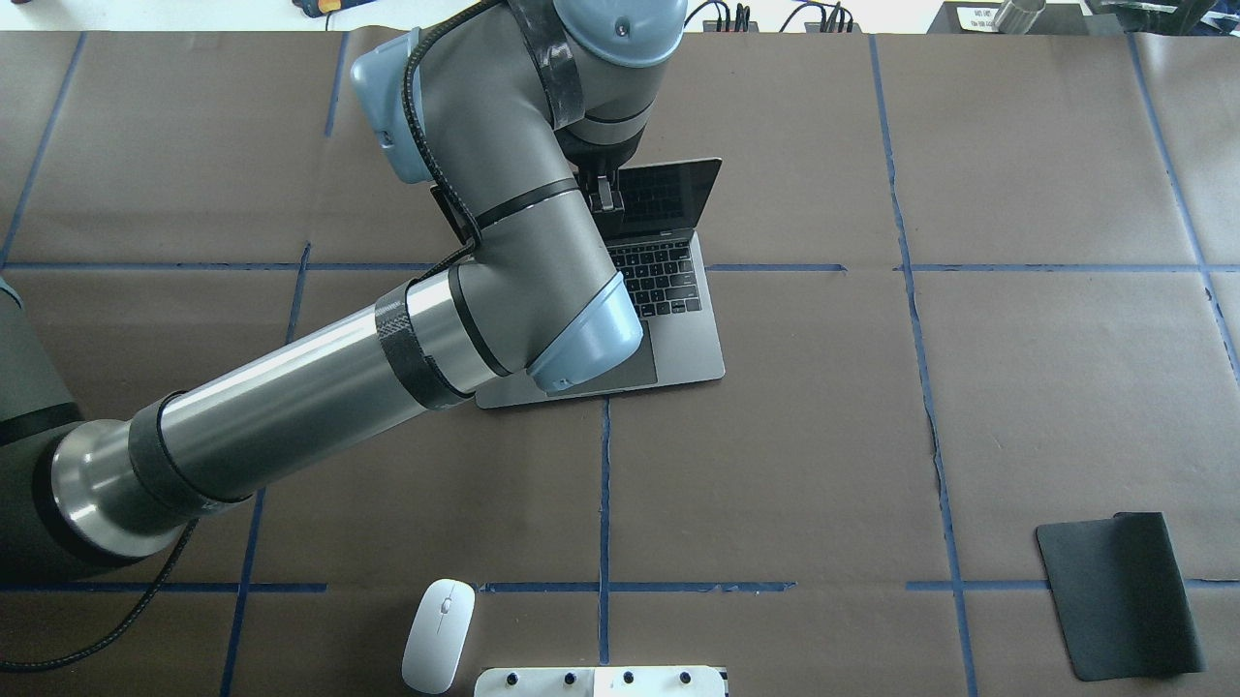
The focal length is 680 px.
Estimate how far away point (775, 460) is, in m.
0.810
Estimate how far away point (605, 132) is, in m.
0.480
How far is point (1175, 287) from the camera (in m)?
0.895
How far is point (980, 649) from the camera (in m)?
0.736
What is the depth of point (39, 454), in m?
0.412
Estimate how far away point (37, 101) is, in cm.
98.0
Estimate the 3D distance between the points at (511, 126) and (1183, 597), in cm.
87.7
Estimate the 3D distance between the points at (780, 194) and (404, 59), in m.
0.672
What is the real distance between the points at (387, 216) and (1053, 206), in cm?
91.6
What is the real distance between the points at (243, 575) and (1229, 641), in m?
1.091
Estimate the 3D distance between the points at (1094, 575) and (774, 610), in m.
0.365
